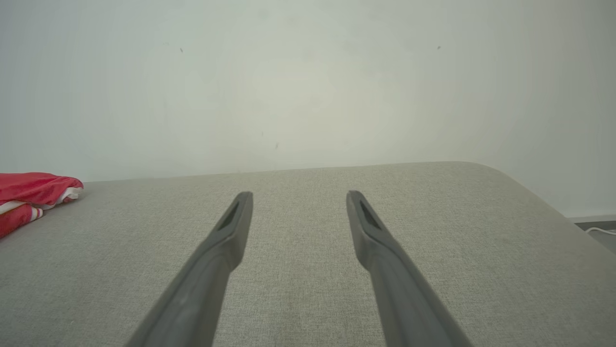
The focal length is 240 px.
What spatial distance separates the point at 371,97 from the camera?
54.4 centimetres

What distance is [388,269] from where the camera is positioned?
70mm

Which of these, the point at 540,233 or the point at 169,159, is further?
the point at 169,159

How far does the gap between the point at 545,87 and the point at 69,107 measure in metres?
1.17

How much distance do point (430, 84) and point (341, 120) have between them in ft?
0.69

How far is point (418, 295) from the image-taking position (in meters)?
0.06

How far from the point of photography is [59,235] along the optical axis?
321mm

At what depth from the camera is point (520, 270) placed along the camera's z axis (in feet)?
0.75

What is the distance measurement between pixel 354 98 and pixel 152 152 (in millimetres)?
550

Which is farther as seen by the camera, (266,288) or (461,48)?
(461,48)

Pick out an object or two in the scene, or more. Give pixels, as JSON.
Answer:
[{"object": "white cable", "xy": [596, 229]}, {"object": "garment", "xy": [28, 197]}]

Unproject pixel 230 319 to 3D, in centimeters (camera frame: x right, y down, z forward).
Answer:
(-6.7, 13.0, 20.7)

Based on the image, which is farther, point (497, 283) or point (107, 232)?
point (107, 232)

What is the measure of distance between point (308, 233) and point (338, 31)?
42.2cm

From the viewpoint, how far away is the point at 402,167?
443mm

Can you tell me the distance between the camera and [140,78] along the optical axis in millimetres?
552

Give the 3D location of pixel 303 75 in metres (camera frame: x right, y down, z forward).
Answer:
(-0.007, -0.215, 0.532)

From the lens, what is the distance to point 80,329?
0.676ft
